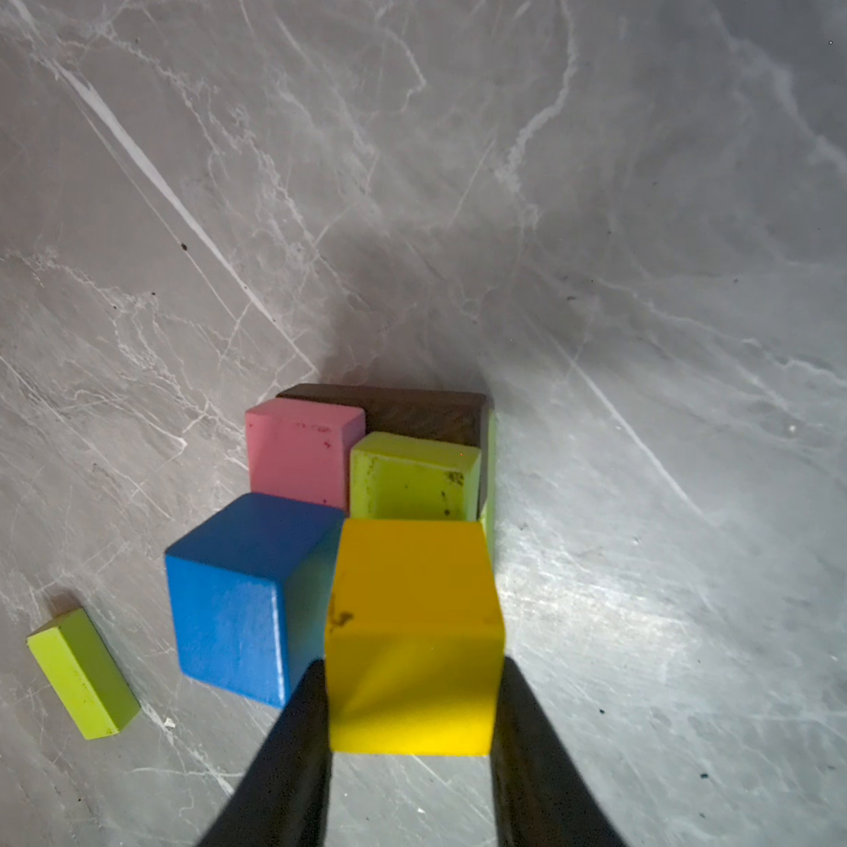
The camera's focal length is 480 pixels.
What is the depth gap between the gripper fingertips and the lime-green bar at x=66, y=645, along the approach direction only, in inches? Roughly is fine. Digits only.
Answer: 4
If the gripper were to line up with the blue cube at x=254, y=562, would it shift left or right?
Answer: left
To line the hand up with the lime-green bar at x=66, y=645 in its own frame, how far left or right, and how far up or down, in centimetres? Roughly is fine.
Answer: 17 left / 11 down
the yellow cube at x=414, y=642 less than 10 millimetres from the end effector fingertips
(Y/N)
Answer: N
